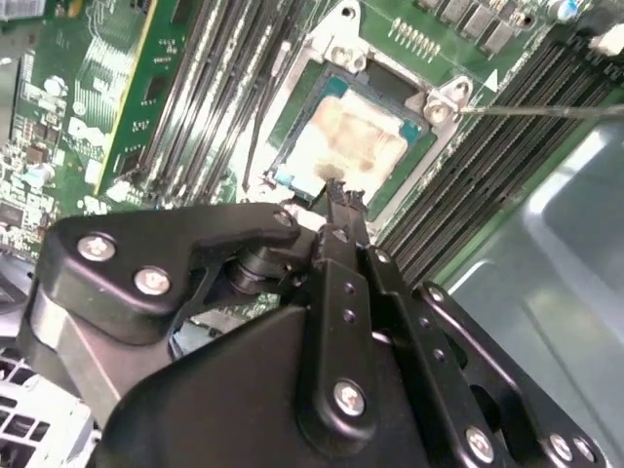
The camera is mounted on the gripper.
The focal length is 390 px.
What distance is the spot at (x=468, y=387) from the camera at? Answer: I'd say 7.9 centimeters.
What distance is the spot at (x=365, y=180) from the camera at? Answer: I'd say 17.6 centimeters.
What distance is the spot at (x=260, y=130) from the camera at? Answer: I'd say 16.9 centimeters.
